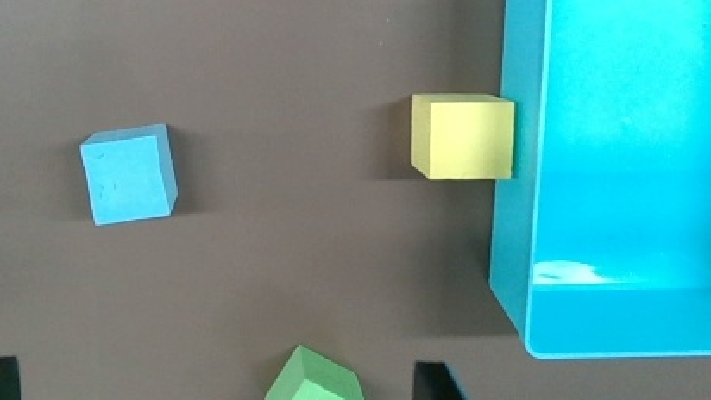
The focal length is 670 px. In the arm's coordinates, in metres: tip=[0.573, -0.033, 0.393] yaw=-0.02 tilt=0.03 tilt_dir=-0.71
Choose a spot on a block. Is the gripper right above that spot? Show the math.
Block: pixel (314, 399)
Going straight down, the gripper lands at: (237, 141)
Gap right in the picture ≈ 0.059 m
Gap up in the picture ≈ -0.199 m
Picture right, in the arm's axes = (cos(yaw), sin(yaw)) = (cos(-0.02), sin(-0.02)) = (1.000, -0.020)
Picture up, in the arm's axes = (-sin(yaw), cos(yaw)) = (0.020, 1.000)
Move = gap right × picture right + gap up × picture up = 0.059 × (1.000, -0.020) + (-0.199) × (0.020, 1.000) = (0.055, -0.200) m
New position = tip + move = (0.573, -0.033) + (0.055, -0.200) = (0.628, -0.233) m
Distance to move = √(0.055² + (-0.200)²) = 0.207 m
Lined up (within 0.02 m)? 0.207 ≥ 0.02, so no
